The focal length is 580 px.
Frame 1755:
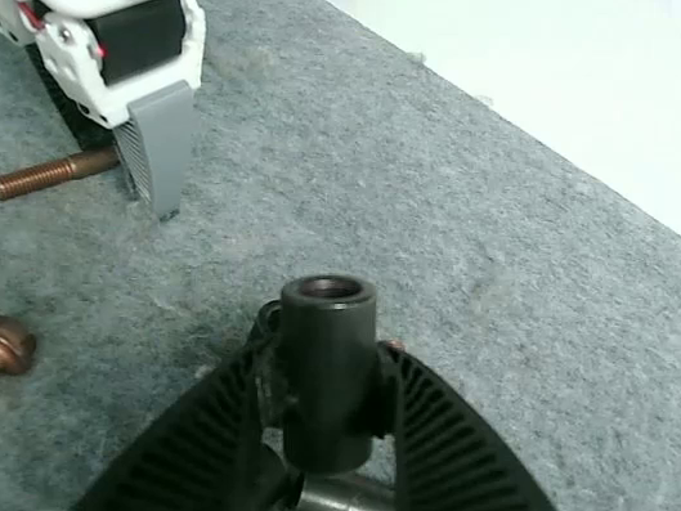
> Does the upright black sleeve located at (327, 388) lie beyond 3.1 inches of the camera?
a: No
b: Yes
b: Yes
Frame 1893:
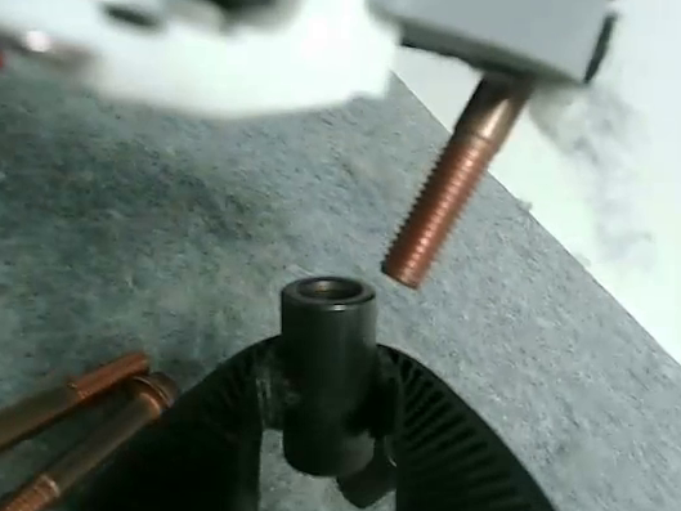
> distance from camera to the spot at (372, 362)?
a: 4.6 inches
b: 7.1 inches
a: 4.6 inches
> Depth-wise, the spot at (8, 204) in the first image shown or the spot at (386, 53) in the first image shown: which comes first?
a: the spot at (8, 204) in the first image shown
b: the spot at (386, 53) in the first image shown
a: the spot at (8, 204) in the first image shown
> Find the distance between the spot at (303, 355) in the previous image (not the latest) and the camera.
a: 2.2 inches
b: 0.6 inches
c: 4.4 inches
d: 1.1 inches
c: 4.4 inches
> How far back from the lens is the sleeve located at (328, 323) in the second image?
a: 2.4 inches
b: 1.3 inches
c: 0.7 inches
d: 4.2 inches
d: 4.2 inches
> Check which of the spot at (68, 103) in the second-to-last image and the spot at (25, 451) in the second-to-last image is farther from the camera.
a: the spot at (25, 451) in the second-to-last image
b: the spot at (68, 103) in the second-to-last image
b: the spot at (68, 103) in the second-to-last image
